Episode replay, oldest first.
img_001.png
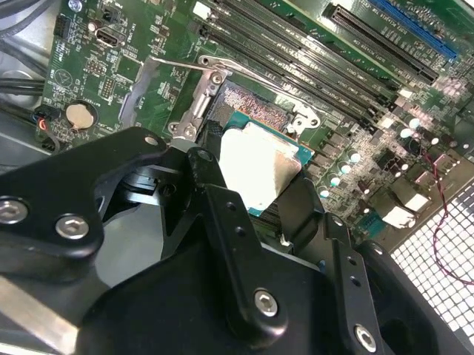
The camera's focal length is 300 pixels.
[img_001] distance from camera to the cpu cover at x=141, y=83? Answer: 0.159 metres
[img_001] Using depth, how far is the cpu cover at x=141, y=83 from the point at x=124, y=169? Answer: 0.089 metres
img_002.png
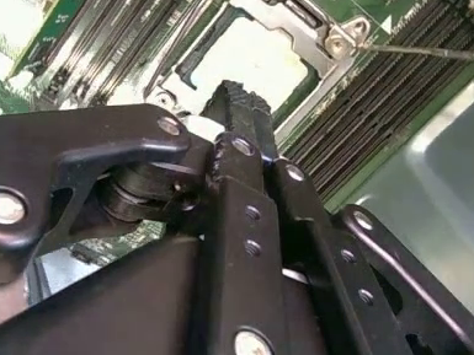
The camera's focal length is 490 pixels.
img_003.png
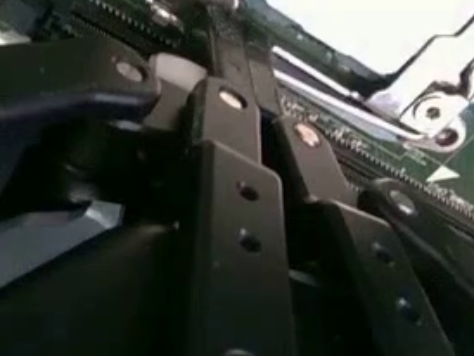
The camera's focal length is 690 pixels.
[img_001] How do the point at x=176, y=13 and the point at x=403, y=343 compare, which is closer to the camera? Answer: the point at x=403, y=343
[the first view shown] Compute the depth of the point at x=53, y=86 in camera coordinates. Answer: 0.212 metres
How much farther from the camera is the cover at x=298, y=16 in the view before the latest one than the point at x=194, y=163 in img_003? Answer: 0.116 metres
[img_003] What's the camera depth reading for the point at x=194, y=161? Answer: 0.097 metres
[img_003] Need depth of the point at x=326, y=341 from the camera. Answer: 0.086 metres
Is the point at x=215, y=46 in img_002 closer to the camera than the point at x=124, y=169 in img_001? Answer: no
